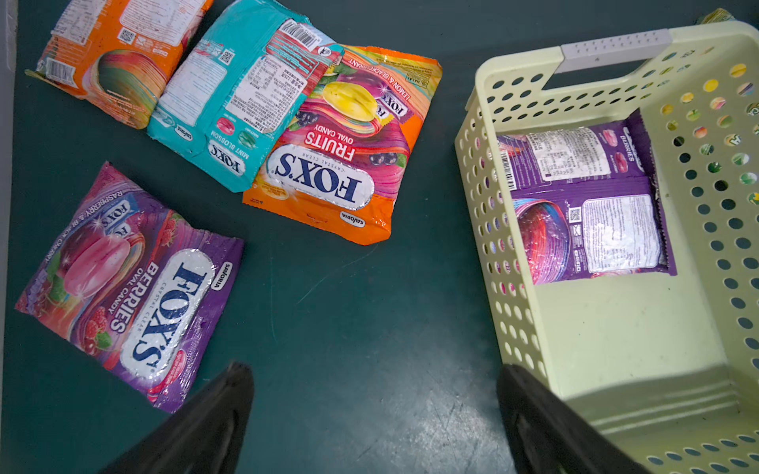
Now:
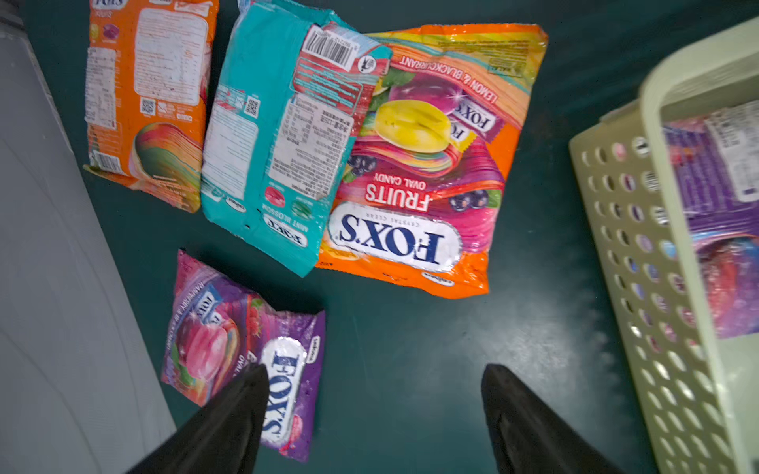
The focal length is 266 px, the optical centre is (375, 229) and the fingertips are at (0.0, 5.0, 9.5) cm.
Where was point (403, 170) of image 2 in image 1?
[338, 127]
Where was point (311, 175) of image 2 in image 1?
[263, 113]
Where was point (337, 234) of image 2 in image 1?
[274, 169]
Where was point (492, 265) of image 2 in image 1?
[396, 217]
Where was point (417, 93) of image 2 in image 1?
[357, 80]
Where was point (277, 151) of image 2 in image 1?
[239, 90]
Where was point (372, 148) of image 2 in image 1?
[317, 107]
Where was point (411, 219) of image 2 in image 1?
[338, 165]
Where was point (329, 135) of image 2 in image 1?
[286, 87]
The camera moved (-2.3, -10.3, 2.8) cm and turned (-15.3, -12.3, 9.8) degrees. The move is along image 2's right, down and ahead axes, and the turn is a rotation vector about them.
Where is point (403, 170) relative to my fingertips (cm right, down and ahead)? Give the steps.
In image 1: (338, 127)
Lens distortion: small
Corrected for the turn = (338, 127) rotated by (15.3, 12.3, -9.8) degrees = (368, 41)
Shift in y = 41 - 170 = -129 px
Pixels from centre = 41 - 229 = -188 px
Depth = (focal length * move down - pixels from centre * move ahead) / shift = (266 * (-10.3) - (-188) * 2.8) / (-129) = (-2739.8 - (-526.4)) / (-129) = -2213.4 / (-129) = 17.2 cm
Right of the camera: about 1.8 cm
Down from the camera: about -3.5 cm
Offset = (right, down, depth) - fingertips = (1.8, -3.5, 17.2) - (0.0, 5.0, 9.5) = (1.8, -8.5, 7.7) cm
Between the fingers? no
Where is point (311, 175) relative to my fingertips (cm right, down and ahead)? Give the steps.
In image 1: (263, 113)
Lens distortion: small
Corrected for the turn = (263, 113) rotated by (15.3, 12.3, -9.8) degrees = (289, 48)
Shift in y = 48 - 175 = -127 px
Pixels from centre = 48 - 229 = -181 px
Depth = (focal length * move down - pixels from centre * move ahead) / shift = (266 * (-10.3) - (-181) * 2.8) / (-127) = (-2739.8 - (-506.8)) / (-127) = -2233 / (-127) = 17.6 cm
Right of the camera: about -4.2 cm
Down from the camera: about -3.3 cm
Offset = (right, down, depth) - fingertips = (-4.2, -3.3, 17.6) - (0.0, 5.0, 9.5) = (-4.2, -8.3, 8.1) cm
Between the fingers? no
